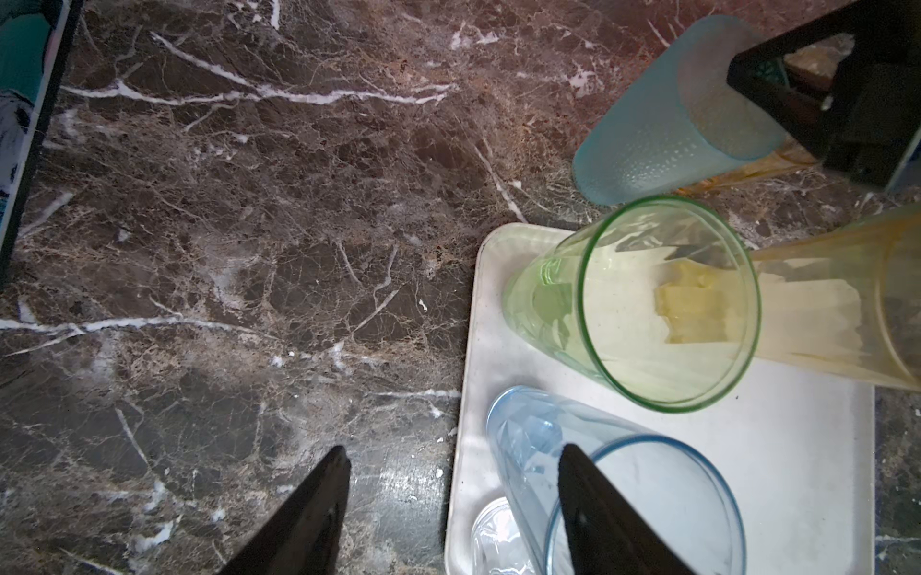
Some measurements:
Operator: In image space from the wrist cam, does the gripper go up or down toward the pale blue tumbler at <682, 128>?
Robot: Up.
Operator: Along the gripper's forward direction, how far do the fingertips have left to the tray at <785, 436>, in mm? No need to be exact.
Robot: Approximately 137 mm.
Operator: For alignment with the tray, is a left correction of the hand required? Answer yes or no.
Robot: No.
